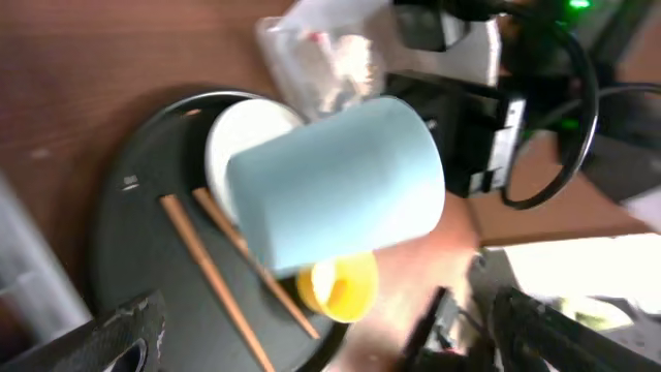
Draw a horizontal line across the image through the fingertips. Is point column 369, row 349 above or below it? Below.
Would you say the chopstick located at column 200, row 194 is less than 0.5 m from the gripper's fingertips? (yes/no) Yes.
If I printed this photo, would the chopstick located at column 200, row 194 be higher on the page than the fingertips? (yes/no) Yes.
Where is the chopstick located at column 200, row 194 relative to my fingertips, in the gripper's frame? Left: 0.140 m; down: 0.093 m; forward: 0.248 m.
